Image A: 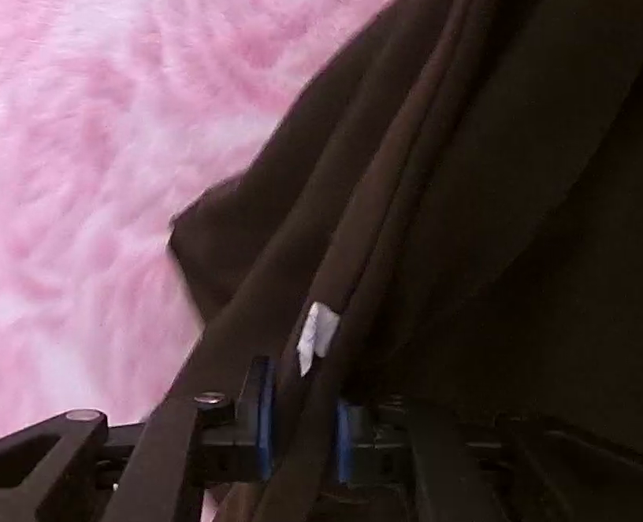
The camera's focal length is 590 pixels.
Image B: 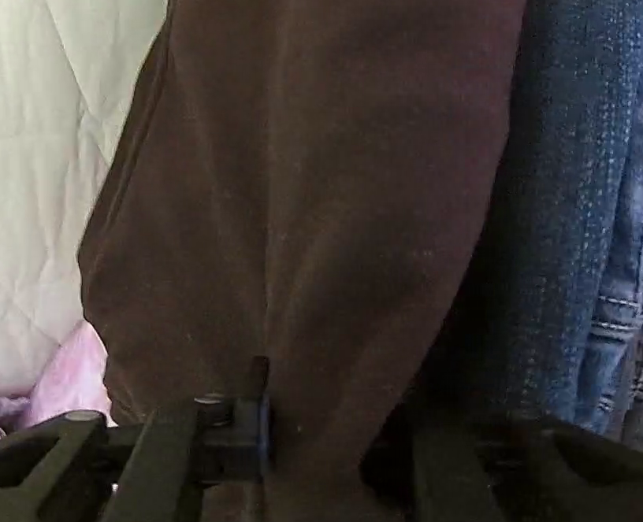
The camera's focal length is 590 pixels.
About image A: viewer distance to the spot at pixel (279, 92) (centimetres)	22
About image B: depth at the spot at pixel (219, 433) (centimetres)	10
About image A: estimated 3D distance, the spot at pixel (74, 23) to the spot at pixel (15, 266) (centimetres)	13
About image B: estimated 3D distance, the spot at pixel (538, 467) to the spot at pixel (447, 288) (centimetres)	3
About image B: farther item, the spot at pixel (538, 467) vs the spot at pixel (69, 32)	spot at pixel (69, 32)
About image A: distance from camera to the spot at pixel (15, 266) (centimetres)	27
